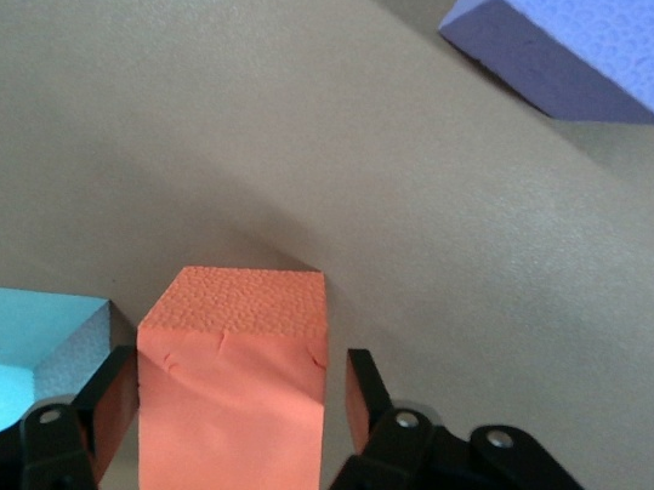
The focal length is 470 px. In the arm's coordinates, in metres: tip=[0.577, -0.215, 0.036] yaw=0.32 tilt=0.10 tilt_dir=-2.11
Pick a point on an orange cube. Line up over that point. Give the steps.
Orange cube: pixel (233, 322)
Spot straight below the gripper: (242, 381)
Error right in the picture ≈ -0.001 m
Error up in the picture ≈ 0.026 m
Picture right, in the arm's axes = (cos(yaw), sin(yaw)) = (cos(0.32), sin(0.32)) = (0.949, 0.315)
Picture up, in the arm's axes = (-sin(yaw), cos(yaw)) = (-0.315, 0.949)
Move = error right · picture right + error up · picture up = -0.001 · (0.949, 0.315) + 0.026 · (-0.315, 0.949) = (-0.009, 0.024) m
Goal = tip + move = (0.577, -0.215) + (-0.009, 0.024) = (0.568, -0.191) m
Distance to move = √((-0.009)² + 0.024²) = 0.026 m
Lined up to begin with (within 0.02 m)? 0.026 ≥ 0.02, so no
